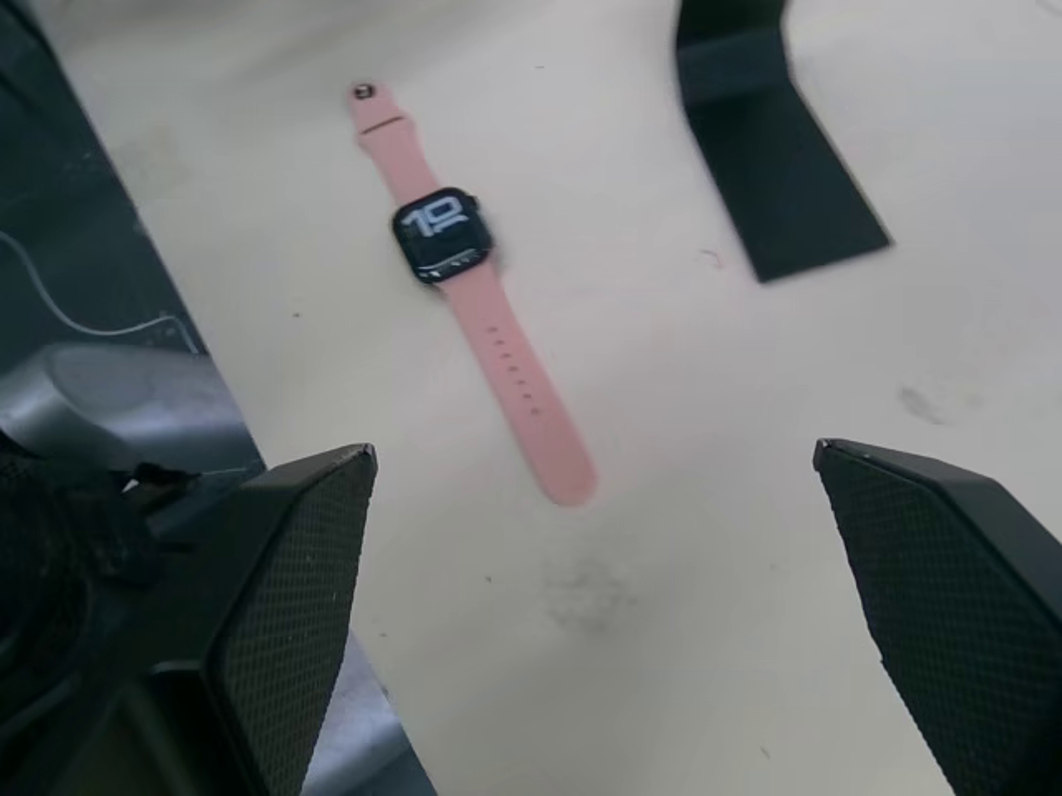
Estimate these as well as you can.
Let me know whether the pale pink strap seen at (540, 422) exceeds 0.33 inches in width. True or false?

True

